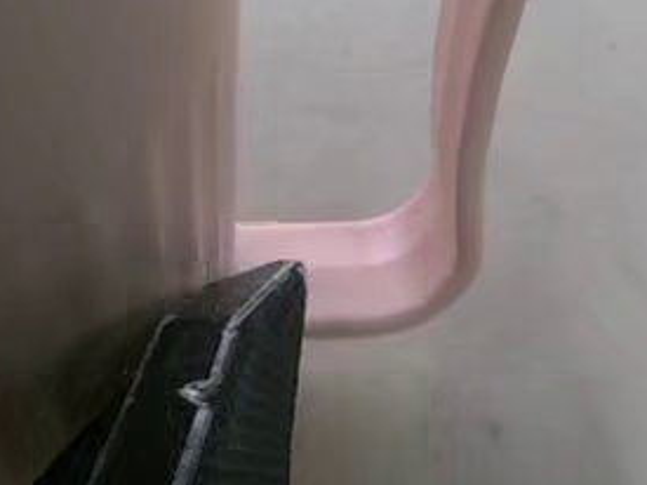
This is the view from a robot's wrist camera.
Operator: What's the depth of the spot at 229,278 in this frame? In mm, please.
Robot: 96 mm
Operator: Which is further off, the spot at 62,198 or the spot at 542,293?
Robot: The spot at 542,293
Operator: Estimate the distance from the camera to the spot at 450,359. In mm, please.
Robot: 125 mm
Operator: From the spot at 450,359, how far is the spot at 422,293? In mm, please.
Robot: 11 mm
Operator: The spot at 307,100 or the spot at 497,356, farther from camera?
Robot: The spot at 307,100
Operator: For this image, determine the depth of the spot at 422,293. In mm, please.
Robot: 130 mm
Operator: What's the straight distance from the spot at 229,278 over to the spot at 542,293? In mm, please.
Robot: 54 mm
